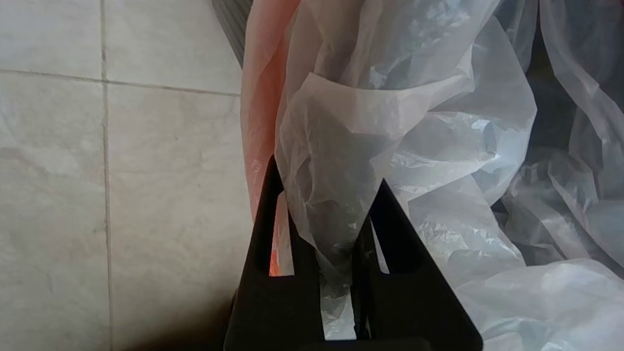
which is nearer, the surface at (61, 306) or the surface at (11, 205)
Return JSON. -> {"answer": "surface at (11, 205)"}
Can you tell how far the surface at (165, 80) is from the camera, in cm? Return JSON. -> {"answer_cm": 34.5}
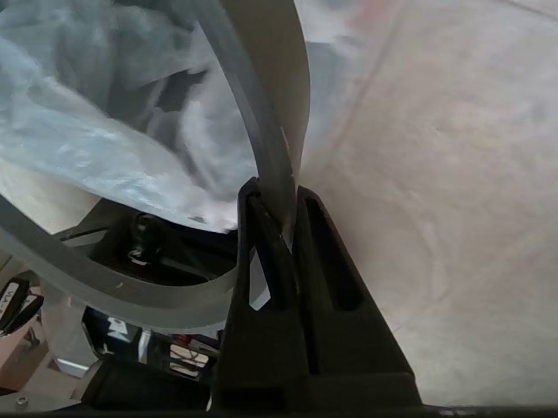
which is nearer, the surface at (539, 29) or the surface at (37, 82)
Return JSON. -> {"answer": "surface at (37, 82)"}
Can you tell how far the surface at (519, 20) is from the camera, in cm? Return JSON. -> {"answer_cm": 36.9}
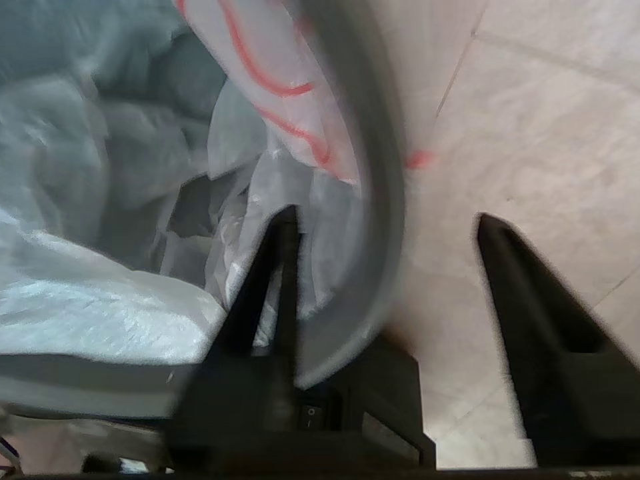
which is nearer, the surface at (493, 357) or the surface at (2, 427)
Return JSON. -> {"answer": "surface at (2, 427)"}
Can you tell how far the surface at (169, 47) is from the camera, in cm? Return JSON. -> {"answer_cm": 24.8}
